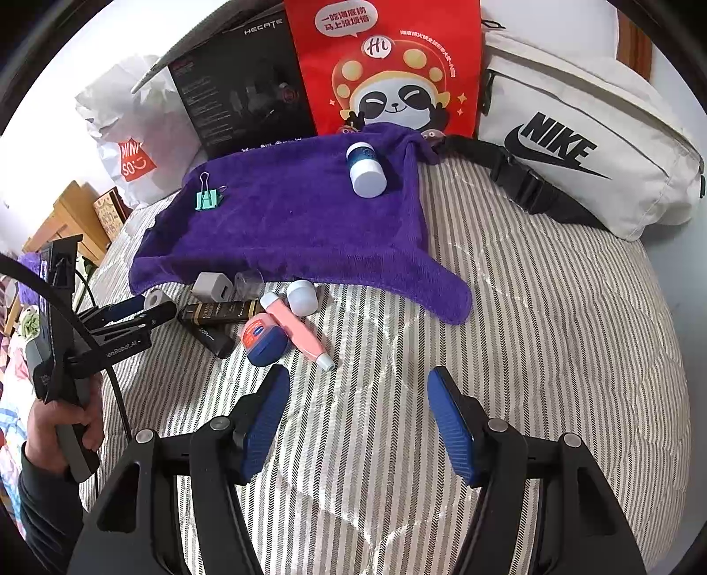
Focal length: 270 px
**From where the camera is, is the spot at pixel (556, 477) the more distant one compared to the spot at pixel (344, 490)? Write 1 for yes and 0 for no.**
0

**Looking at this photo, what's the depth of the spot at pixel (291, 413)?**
182 millimetres

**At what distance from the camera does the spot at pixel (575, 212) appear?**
227 millimetres

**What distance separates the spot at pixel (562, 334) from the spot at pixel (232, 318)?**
284 millimetres

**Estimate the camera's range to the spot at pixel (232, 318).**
218 millimetres

